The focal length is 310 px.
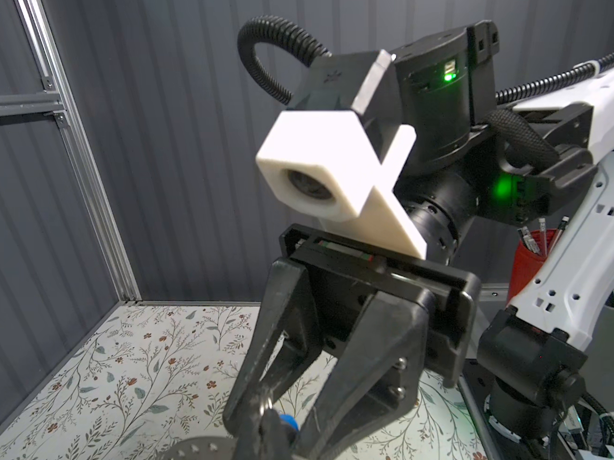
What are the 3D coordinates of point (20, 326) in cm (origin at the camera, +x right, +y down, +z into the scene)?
(-52.9, 16.7, 50.1)

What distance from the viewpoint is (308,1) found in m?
0.54

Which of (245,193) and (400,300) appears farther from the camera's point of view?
(245,193)

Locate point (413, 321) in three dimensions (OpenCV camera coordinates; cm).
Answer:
(4.1, 3.4, 13.2)

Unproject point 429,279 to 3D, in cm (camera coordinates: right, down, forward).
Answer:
(5.2, 2.1, 14.8)

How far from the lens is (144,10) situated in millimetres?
556

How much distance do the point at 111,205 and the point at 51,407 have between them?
42.0cm

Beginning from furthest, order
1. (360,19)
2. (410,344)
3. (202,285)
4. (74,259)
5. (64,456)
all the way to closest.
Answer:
(202,285)
(74,259)
(360,19)
(64,456)
(410,344)

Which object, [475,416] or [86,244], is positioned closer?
[475,416]

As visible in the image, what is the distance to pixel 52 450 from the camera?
0.40 meters

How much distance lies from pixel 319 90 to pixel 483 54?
128mm

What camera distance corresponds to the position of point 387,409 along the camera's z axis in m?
0.15

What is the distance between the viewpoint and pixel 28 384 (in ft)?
1.67

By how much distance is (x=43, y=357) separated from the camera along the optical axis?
0.54 m

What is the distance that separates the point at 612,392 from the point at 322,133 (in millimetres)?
602

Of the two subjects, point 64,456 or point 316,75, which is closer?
point 316,75

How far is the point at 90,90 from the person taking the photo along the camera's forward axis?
0.61m

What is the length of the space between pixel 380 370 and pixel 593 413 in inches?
19.22

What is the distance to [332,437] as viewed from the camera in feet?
0.44

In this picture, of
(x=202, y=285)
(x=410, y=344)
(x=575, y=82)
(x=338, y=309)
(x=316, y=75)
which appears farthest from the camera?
(x=202, y=285)

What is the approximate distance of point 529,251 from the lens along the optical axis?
1.727 feet

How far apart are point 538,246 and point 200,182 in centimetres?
60.9

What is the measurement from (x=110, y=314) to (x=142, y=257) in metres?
0.15
